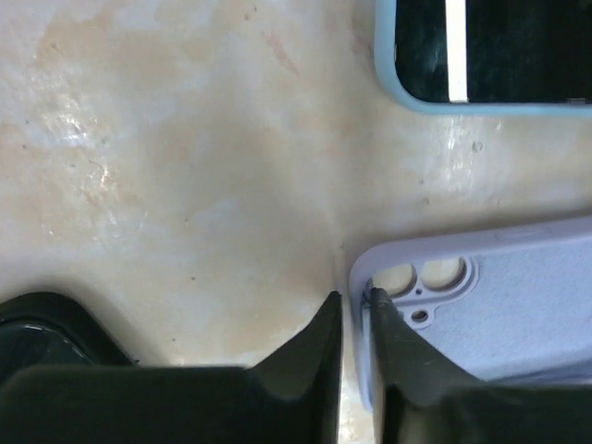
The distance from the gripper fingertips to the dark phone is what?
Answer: Roughly 8.5 cm.
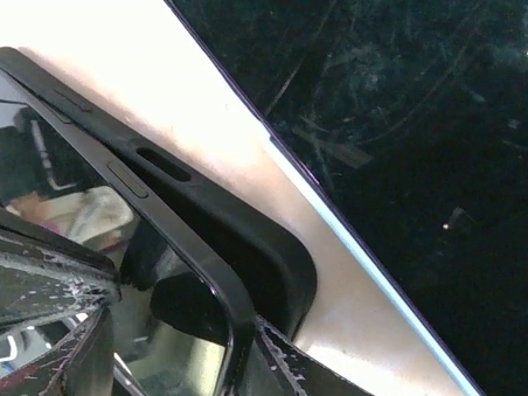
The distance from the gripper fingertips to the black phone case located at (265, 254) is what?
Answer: Roughly 3.9 cm.
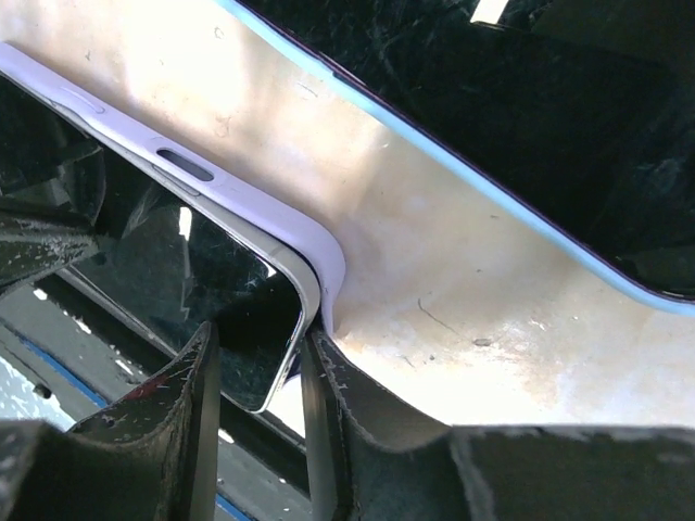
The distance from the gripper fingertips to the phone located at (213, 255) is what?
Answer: Roughly 3.2 cm.
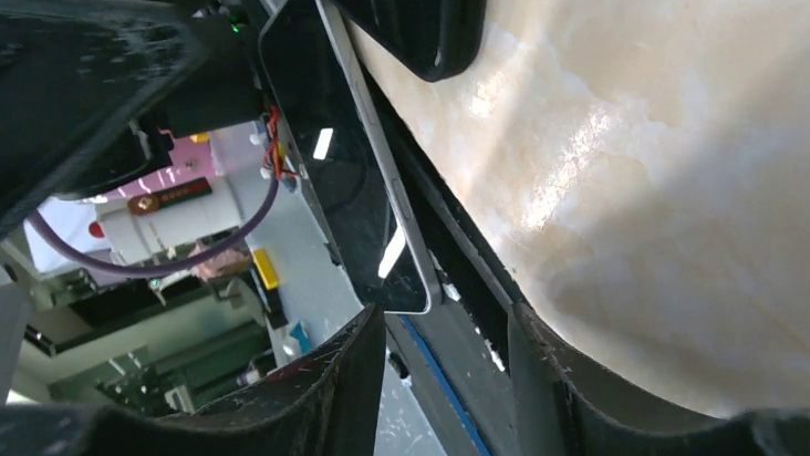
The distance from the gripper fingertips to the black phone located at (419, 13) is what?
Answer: Roughly 8.5 cm.
